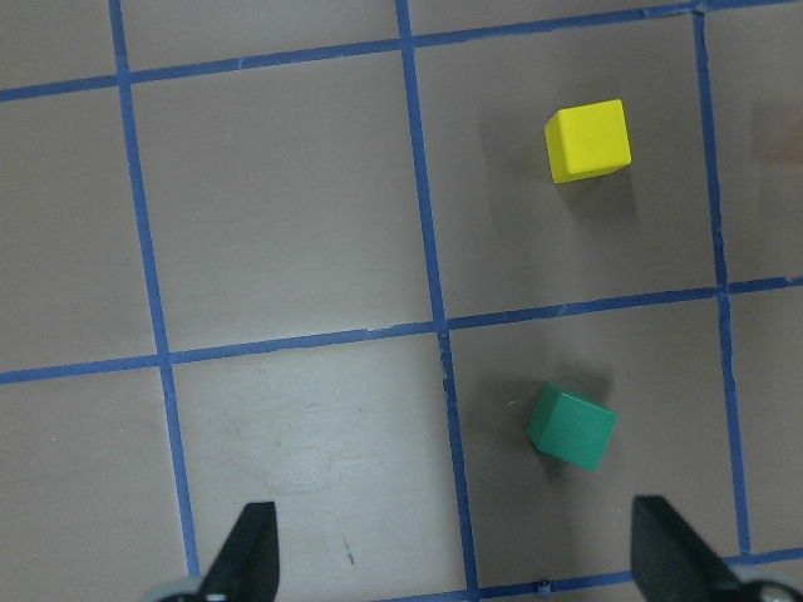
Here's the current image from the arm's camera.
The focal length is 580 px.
in the cam frame, jaws up or down toward the yellow cube located at (587, 139) up
Relative to the gripper, how far over to the left or right is the yellow cube located at (587, 139), in mm? Number only. Use signs: + is left. -124
my fingertips and the green cube located at (572, 427), less than 100 mm apart? Reply YES or NO. NO.
